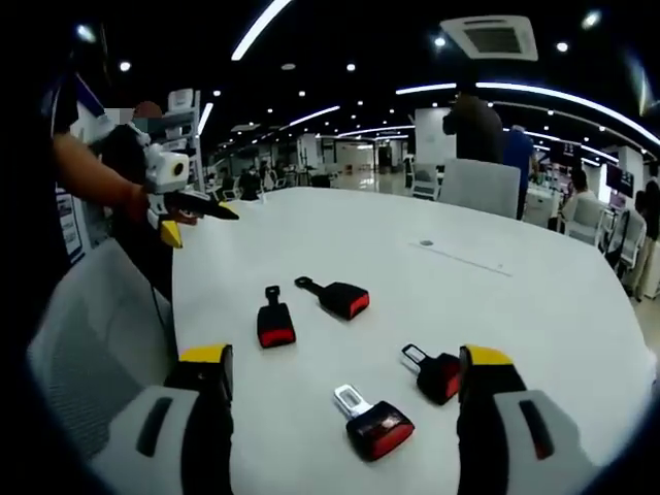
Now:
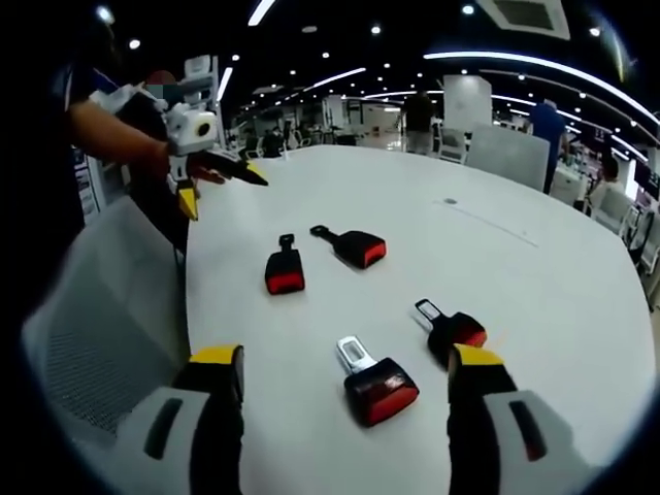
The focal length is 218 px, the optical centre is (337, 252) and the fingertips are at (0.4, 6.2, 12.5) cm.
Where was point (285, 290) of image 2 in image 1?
[276, 343]
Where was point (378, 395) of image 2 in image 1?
[379, 433]
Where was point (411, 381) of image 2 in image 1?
[407, 418]
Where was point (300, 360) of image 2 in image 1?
[300, 409]
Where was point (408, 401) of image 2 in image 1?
[406, 436]
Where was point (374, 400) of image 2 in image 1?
[376, 438]
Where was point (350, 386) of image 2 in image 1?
[352, 429]
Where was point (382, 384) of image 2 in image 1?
[380, 424]
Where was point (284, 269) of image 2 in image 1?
[274, 324]
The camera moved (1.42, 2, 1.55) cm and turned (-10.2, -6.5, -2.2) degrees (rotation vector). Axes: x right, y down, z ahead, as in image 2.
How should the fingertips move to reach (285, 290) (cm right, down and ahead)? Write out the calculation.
In image 1: (276, 343)
Lens distortion: too large to triangulate
Depth ≈ 27.0 cm
Right of the camera ≈ -6.7 cm
Down from the camera ≈ 4.8 cm
From the fingertips = (right, down, depth) − fingertips = (-6.7, 4.8, 27.0) − (0.4, 6.2, 12.5) = (-7.1, -1.4, 14.5) cm
If I closed now, would that point be between the fingertips? no
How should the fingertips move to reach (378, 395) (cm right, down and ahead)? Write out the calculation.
In image 1: (379, 433)
Lens distortion: too large to triangulate
Depth ≈ 13.3 cm
Right of the camera ≈ 3.1 cm
Down from the camera ≈ 10.5 cm
From the fingertips = (right, down, depth) − fingertips = (3.1, 10.5, 13.3) − (0.4, 6.2, 12.5) = (2.7, 4.3, 0.8) cm
If I closed now, would that point be between the fingertips? no
